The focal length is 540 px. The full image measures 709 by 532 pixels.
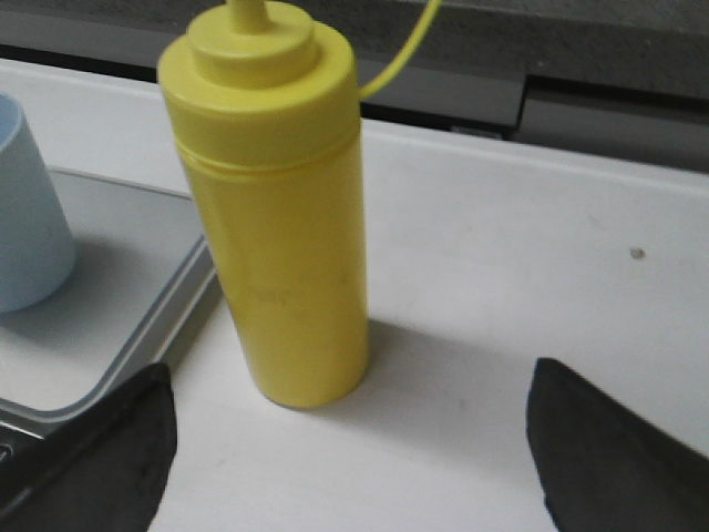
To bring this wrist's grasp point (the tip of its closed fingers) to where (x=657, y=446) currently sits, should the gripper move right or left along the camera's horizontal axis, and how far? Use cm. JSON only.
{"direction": "right", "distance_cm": 4.1}

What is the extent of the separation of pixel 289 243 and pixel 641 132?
12.44 inches

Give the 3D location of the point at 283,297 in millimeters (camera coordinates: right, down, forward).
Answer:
(-25, 16, 200)

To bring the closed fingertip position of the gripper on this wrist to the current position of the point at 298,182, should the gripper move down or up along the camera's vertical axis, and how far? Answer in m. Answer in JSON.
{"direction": "up", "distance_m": 0.053}

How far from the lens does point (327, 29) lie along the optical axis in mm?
176

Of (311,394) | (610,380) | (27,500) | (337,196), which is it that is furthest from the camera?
(610,380)

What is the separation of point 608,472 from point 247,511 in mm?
185

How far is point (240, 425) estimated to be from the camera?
0.851 feet

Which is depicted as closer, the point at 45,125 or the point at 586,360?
the point at 586,360

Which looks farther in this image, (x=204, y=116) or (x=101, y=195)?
(x=101, y=195)

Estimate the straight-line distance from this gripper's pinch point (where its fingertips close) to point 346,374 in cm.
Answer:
13.8

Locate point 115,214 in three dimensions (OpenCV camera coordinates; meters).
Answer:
(-0.134, -0.022, 0.312)

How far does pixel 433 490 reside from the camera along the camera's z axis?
23.7cm

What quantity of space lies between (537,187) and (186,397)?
260 mm

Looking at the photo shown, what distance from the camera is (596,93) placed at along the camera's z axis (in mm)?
381

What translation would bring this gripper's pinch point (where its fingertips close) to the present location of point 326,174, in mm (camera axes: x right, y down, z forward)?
(-11, -56, 51)

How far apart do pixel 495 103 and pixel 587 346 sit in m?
0.200

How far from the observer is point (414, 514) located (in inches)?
9.06

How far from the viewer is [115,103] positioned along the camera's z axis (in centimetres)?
46.5

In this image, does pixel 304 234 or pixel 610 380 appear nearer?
pixel 304 234

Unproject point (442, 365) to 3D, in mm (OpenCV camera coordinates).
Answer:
(47, 57, 280)

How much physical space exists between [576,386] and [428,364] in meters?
0.185

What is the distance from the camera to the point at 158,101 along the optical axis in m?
0.465

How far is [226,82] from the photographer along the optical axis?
0.501 ft

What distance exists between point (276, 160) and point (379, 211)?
0.688 feet

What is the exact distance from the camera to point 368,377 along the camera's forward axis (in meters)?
0.276

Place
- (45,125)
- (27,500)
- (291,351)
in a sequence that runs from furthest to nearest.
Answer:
(45,125)
(291,351)
(27,500)
